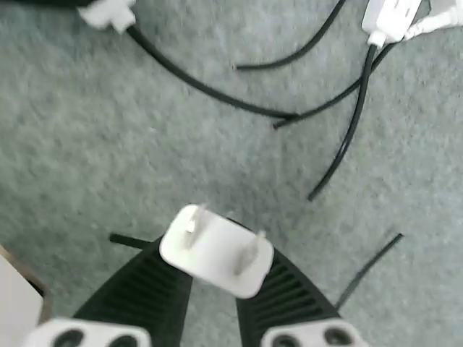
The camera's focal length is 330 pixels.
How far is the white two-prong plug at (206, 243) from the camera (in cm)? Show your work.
True size ≈ 3.2 cm
Opposite edges: (170, 226), (267, 273)
Size in pixels = √((267 - 170)² + (273 - 226)²) = 108 px
Depth = focal length × true size / size in pixels = 330 × 3.2 / 108 = 9.8 cm
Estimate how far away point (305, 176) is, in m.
0.268
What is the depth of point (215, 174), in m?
0.233
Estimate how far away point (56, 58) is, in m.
0.177
